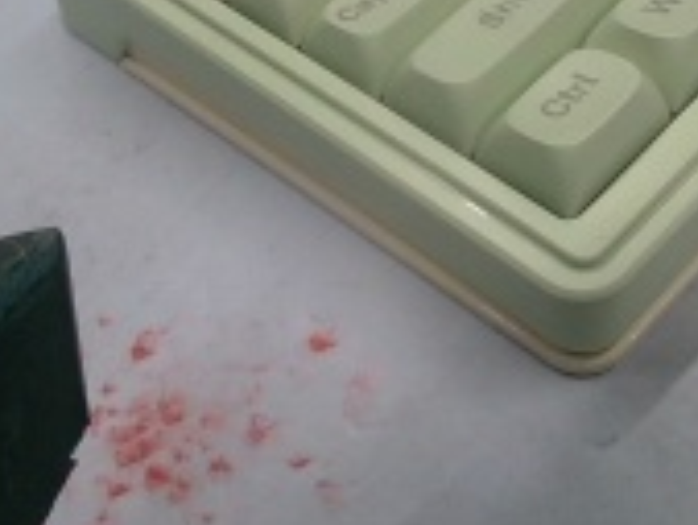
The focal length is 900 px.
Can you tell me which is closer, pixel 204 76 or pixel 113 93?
pixel 204 76

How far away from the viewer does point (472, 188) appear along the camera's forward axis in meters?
0.128

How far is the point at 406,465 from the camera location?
131 millimetres

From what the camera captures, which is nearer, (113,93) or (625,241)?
(625,241)

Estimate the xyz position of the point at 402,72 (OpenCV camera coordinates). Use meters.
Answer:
(0.008, -0.028, 0.136)

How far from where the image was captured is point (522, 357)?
0.137 meters

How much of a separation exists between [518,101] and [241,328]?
0.059m

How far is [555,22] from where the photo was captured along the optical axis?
0.134 meters

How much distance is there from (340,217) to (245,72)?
29mm

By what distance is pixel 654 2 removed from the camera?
132 millimetres

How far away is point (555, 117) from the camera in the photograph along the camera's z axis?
12.4 cm

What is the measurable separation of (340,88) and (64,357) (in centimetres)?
6.5

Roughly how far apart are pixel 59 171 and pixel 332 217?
2.45 inches

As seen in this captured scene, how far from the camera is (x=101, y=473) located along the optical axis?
143 mm

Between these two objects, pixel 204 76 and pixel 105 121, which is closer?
pixel 204 76

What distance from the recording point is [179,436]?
0.471ft

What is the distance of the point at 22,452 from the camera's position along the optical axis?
0.088 metres

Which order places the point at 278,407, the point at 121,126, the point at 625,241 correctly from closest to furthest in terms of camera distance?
1. the point at 625,241
2. the point at 278,407
3. the point at 121,126

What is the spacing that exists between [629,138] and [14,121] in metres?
0.134

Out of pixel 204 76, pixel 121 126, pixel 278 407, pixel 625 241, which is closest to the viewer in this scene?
pixel 625 241

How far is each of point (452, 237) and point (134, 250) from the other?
0.066 meters

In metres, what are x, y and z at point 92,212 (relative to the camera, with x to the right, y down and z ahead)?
(-0.050, -0.009, 0.177)

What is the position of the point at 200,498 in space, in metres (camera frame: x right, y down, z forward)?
(-0.023, 0.036, 0.136)
